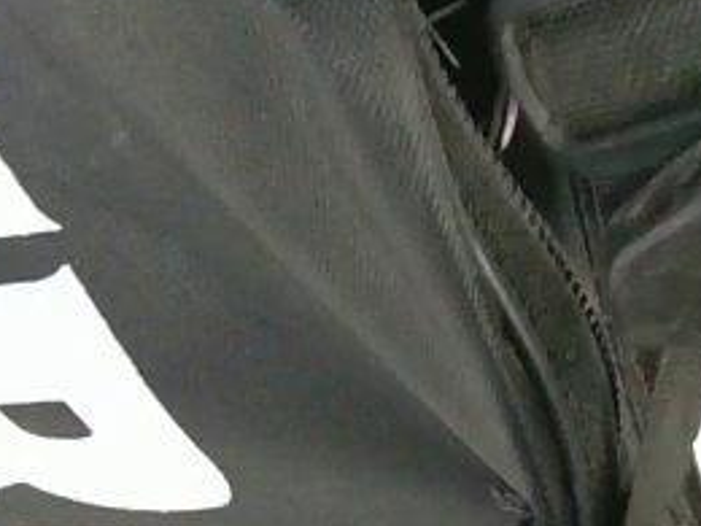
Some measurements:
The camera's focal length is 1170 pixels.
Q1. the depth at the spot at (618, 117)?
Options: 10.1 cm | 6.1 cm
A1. 10.1 cm

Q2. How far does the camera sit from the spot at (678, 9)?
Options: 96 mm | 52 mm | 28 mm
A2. 96 mm

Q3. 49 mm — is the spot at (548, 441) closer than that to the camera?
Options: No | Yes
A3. No

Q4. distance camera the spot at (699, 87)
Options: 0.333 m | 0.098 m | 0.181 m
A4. 0.098 m

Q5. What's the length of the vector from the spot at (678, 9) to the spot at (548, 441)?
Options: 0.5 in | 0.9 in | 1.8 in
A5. 1.8 in

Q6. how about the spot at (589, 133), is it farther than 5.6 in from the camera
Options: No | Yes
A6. No

